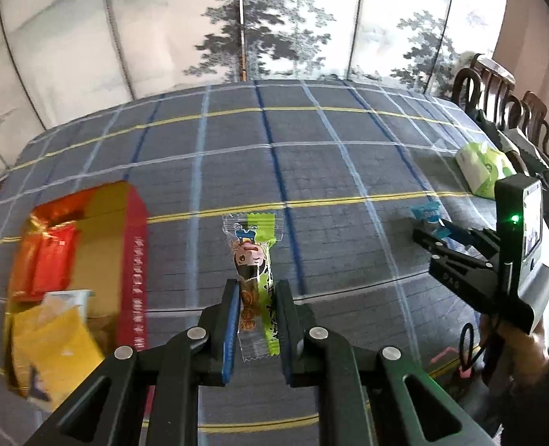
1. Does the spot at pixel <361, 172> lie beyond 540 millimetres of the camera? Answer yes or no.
no
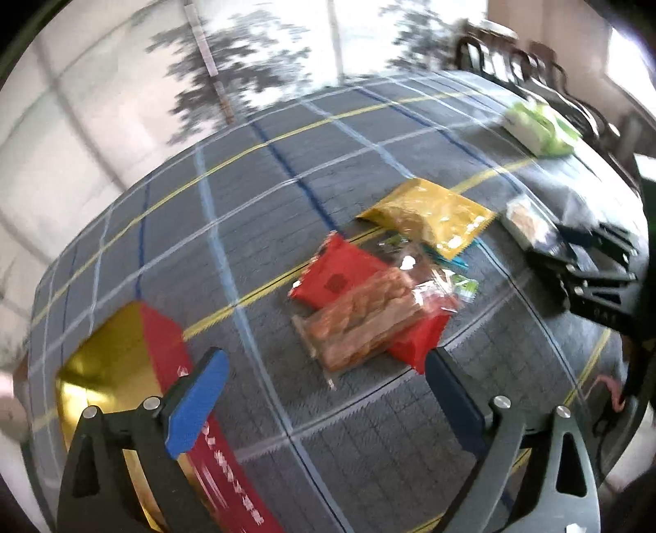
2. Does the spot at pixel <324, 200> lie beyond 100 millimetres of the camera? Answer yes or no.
yes
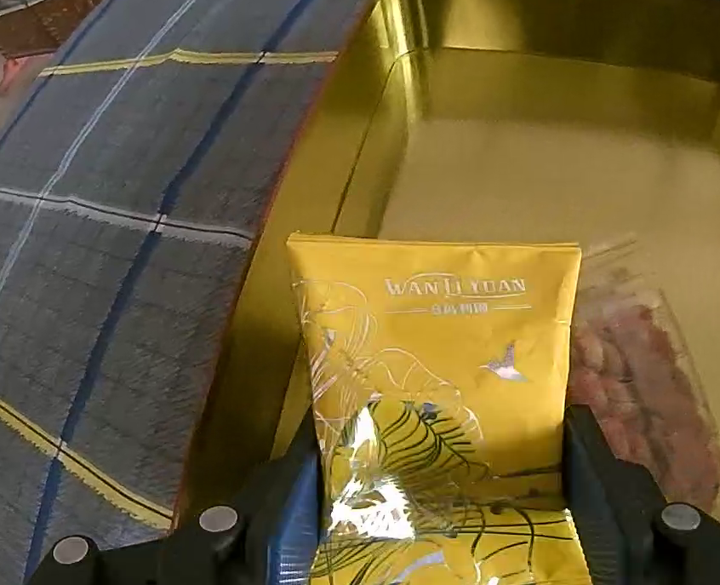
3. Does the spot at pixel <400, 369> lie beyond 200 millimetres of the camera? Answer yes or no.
no
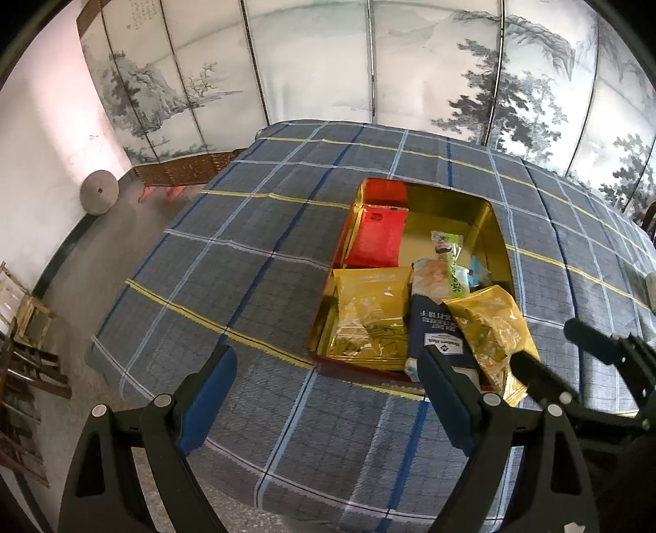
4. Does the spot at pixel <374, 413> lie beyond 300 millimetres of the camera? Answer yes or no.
no
